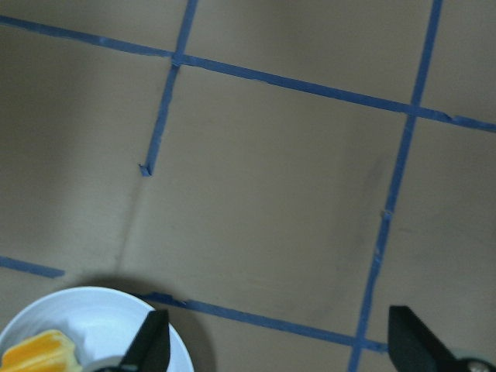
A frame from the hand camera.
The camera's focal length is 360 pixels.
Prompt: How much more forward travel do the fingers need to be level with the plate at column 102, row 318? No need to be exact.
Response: The plate at column 102, row 318: 19 cm.

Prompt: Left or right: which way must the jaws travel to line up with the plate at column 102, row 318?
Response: Left, that's it.

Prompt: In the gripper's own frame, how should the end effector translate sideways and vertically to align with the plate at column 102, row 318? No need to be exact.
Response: Move 16 cm to the left and 10 cm down.

